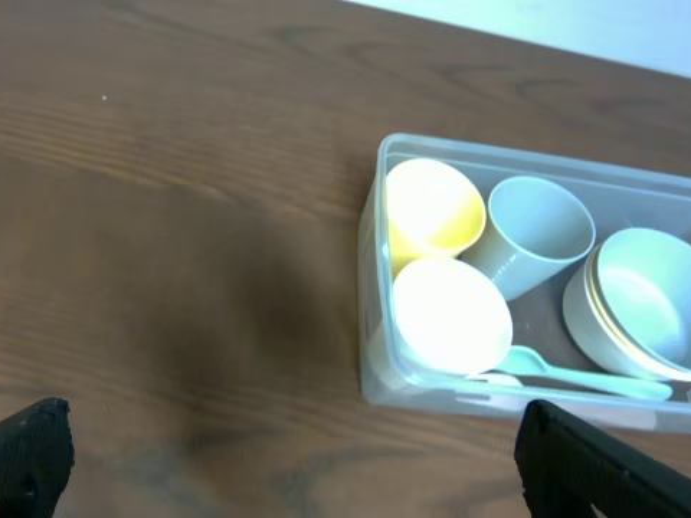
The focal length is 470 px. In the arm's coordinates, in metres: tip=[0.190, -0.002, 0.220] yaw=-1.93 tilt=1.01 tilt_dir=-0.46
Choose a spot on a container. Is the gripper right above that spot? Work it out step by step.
Container: pixel (690, 207)
Spot straight below the gripper: (228, 502)
Gap right in the image ≈ 0.353 m
Gap up in the image ≈ 0.213 m
Image right, in the arm's axes = (cos(yaw), sin(yaw)) = (cos(-1.93), sin(-1.93)) = (-0.352, -0.936)
Image up, in the arm's axes = (-sin(yaw), cos(yaw)) = (0.936, -0.352)
Move = gap right × image right + gap up × image up = 0.353 × (-0.352, -0.936) + 0.213 × (0.936, -0.352) = (0.075, -0.405) m
Goal = tip + move = (0.190, -0.002) + (0.075, -0.405) = (0.265, -0.407) m
Length of the move = √(0.075² + (-0.405)²) = 0.412 m
Lined up (within 0.02 m)? 0.412 ≥ 0.02, so no
